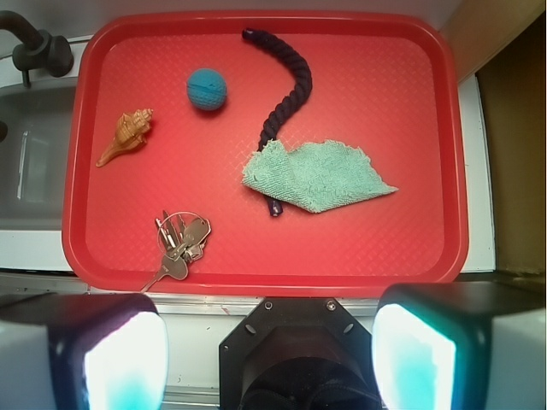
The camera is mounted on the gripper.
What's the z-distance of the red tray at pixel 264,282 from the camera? 11.0 inches
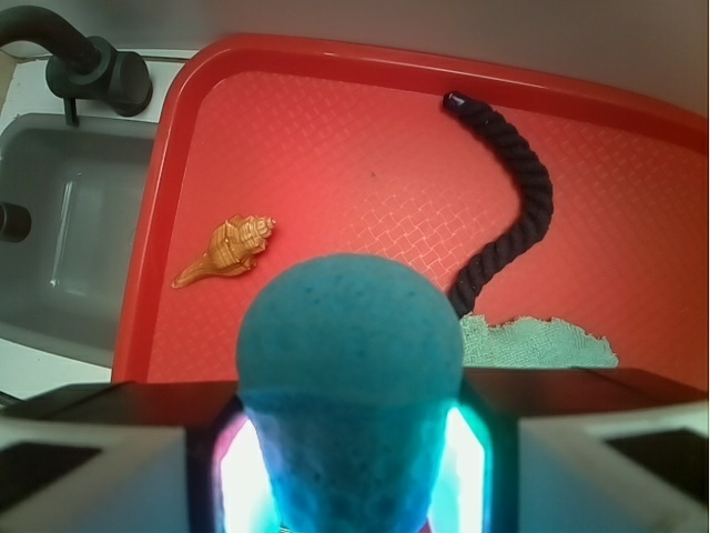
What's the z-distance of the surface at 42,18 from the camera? 6.9 inches
